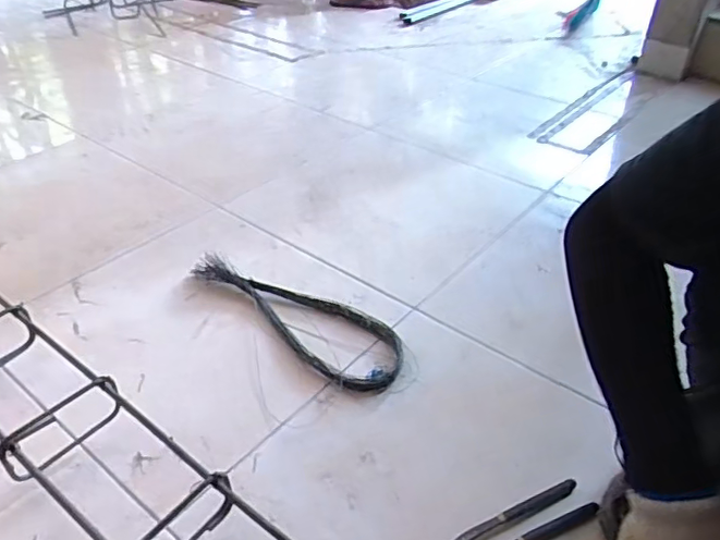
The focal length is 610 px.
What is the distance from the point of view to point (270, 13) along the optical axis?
6.584 feet

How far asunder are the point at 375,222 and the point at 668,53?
2.402 feet

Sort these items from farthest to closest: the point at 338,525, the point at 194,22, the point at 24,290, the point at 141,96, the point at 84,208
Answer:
the point at 194,22
the point at 141,96
the point at 84,208
the point at 24,290
the point at 338,525

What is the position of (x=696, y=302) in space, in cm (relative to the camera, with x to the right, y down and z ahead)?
(30.3, 2.9, 54.6)

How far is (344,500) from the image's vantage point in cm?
71.8

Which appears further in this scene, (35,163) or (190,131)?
(190,131)

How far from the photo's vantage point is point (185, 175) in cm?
127.5

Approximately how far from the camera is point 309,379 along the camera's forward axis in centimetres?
85.7

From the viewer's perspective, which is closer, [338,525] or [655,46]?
[338,525]

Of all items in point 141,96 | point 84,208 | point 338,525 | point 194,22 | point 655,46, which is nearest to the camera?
point 338,525

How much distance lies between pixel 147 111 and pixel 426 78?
70.4 centimetres

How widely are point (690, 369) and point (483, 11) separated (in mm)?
1488

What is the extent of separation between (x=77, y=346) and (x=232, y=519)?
37.9cm

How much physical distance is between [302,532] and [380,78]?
120.2 centimetres

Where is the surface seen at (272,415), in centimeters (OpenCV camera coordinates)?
(-11.6, 19.4, 81.0)

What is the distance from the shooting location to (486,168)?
1.26 meters

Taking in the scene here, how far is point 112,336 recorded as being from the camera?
0.92 meters

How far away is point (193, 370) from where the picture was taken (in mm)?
868

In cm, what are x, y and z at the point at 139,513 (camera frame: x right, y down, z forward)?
(-25.5, 28.2, 70.2)

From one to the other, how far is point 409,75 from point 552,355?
99.1cm

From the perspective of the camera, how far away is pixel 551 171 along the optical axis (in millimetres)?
1189

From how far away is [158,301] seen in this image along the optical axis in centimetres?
98.4
